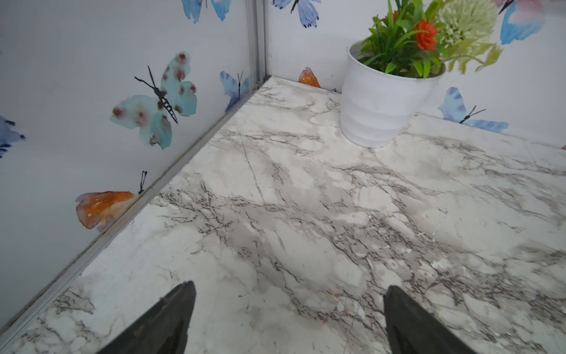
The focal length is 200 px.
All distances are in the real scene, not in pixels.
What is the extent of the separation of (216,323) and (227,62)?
42.2 centimetres

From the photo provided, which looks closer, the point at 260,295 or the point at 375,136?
the point at 260,295

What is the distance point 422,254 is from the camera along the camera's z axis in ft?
0.75

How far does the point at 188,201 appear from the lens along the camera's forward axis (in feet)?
0.83

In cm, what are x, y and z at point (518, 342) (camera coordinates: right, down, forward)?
(21.3, 13.9, 18.1)

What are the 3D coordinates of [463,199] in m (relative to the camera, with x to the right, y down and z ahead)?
(0.250, 0.025, 0.279)

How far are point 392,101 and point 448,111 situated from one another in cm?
26.9

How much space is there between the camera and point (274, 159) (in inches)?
12.11

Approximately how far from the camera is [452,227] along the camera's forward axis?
0.25 meters

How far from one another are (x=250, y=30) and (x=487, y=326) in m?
0.57

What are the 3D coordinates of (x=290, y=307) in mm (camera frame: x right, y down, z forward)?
(4, 113, 190)

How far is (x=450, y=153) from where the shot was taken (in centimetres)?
33.8

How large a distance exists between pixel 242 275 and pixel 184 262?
0.207ft

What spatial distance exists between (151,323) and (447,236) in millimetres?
301

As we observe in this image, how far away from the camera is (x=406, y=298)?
0.08m

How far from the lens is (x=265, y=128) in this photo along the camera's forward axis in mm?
354

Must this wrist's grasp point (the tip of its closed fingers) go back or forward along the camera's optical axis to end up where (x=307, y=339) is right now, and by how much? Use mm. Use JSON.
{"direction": "forward", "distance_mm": 80}

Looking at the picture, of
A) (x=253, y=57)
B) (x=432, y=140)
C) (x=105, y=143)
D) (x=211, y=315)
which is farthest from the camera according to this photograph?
(x=253, y=57)

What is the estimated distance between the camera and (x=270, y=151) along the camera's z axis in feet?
1.04

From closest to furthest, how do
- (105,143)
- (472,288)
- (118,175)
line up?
(472,288) < (105,143) < (118,175)

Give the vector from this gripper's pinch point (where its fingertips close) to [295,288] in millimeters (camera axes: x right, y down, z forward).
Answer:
(10, 51, 104)

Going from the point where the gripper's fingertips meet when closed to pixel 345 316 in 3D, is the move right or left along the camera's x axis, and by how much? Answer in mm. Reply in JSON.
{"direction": "right", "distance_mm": 56}

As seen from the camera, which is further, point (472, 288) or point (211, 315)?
point (472, 288)

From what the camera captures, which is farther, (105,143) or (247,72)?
(247,72)

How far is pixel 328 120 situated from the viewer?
1.235ft

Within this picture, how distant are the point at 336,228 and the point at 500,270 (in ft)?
0.60

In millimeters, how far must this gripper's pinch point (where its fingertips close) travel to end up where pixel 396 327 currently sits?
49
